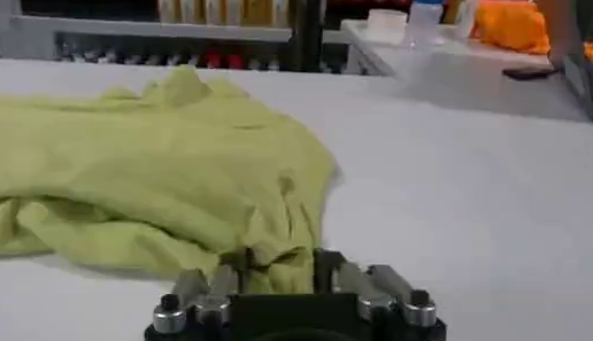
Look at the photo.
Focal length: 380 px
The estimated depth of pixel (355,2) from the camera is 1.193 m.
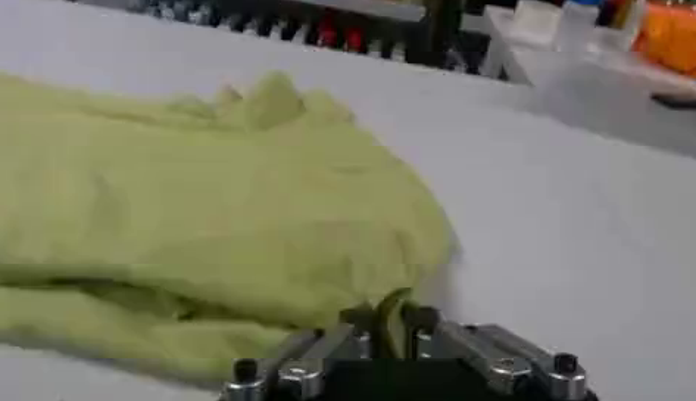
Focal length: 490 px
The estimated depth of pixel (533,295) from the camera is 0.316 m.
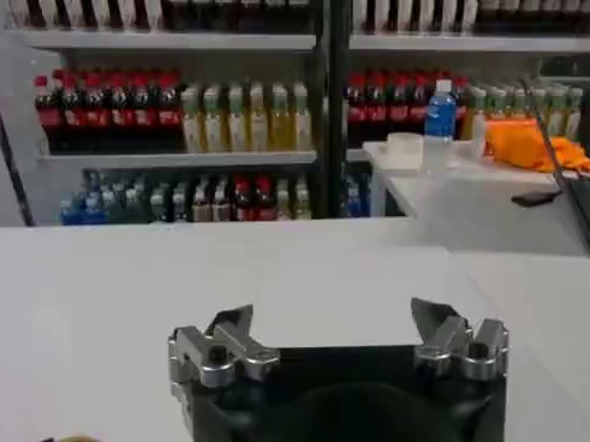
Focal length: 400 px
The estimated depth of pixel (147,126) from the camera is 1.318 m.
